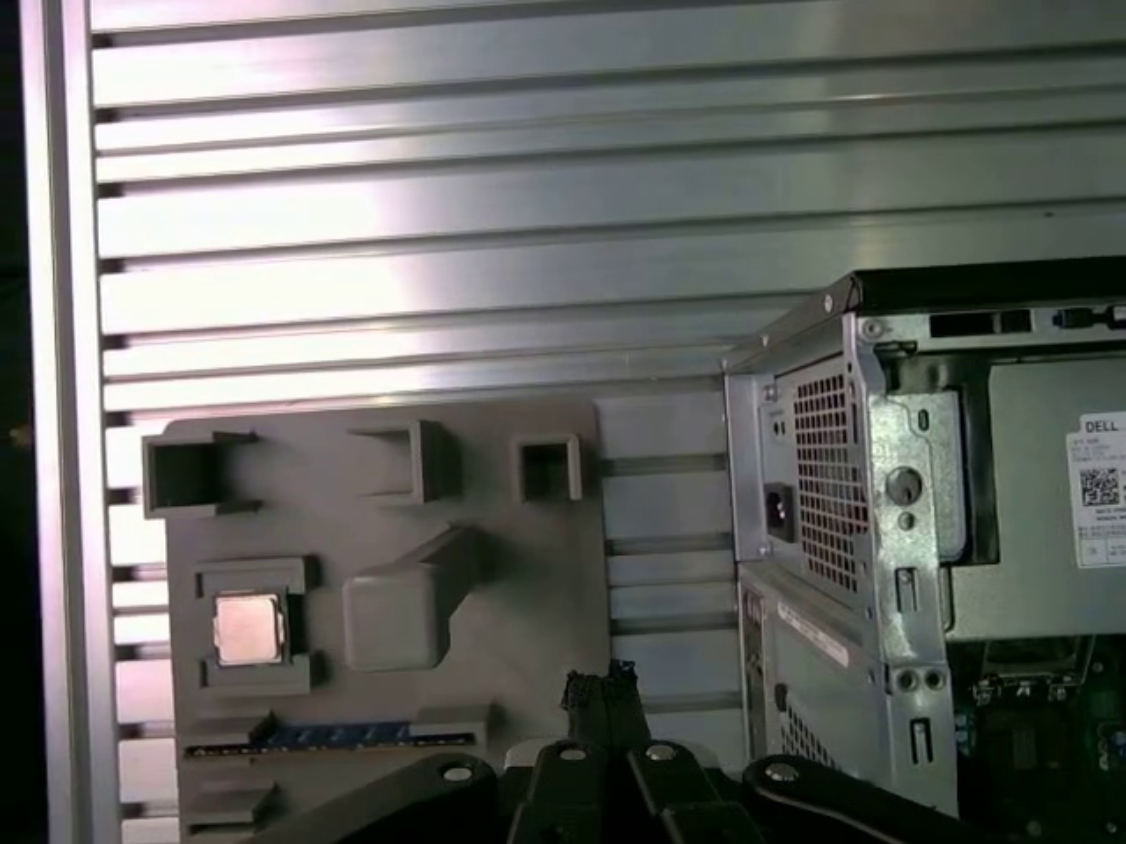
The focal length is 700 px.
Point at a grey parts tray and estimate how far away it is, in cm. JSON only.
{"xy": [299, 519], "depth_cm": 34.8}
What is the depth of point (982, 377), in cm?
18.2
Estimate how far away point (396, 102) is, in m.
0.361
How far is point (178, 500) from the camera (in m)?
0.326
